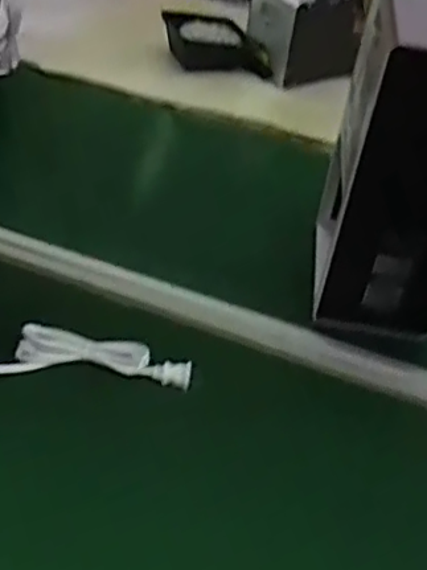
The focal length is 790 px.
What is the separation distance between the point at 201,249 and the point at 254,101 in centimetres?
26.6

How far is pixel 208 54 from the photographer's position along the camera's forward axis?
1.382m

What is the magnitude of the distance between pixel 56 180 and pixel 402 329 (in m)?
0.603

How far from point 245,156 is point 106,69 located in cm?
29.3

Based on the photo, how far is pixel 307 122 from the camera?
1.277 meters

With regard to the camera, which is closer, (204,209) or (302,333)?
(302,333)

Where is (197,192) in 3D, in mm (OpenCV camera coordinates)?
(-27, -153, 1331)

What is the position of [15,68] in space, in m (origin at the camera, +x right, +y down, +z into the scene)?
(-0.323, -0.351, 1.304)

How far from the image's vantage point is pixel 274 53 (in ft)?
4.492

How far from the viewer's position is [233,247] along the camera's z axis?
53.81 inches

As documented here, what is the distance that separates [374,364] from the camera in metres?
0.945

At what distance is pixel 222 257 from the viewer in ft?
4.498

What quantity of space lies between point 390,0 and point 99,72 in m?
0.643

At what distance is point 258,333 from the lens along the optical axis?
943 millimetres

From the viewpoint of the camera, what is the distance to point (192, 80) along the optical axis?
4.551 ft

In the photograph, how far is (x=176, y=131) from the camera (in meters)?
1.294

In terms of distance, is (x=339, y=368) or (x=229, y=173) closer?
(x=339, y=368)

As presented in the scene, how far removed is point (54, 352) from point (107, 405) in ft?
0.280

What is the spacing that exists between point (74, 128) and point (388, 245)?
583 millimetres

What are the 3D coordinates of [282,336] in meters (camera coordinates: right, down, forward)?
(0.082, 0.062, 0.941)
